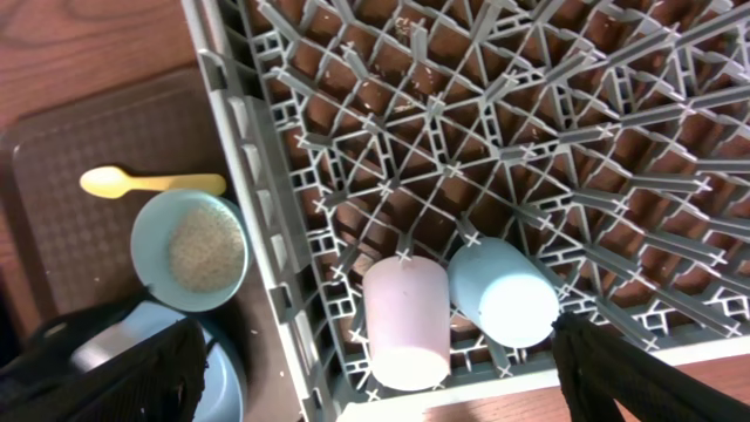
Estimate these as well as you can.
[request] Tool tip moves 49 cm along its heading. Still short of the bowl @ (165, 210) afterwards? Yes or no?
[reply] no
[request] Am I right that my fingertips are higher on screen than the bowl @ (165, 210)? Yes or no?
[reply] no
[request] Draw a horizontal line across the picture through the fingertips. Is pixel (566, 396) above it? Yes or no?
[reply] no
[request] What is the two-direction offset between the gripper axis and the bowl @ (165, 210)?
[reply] left by 0.21 m / down by 0.09 m
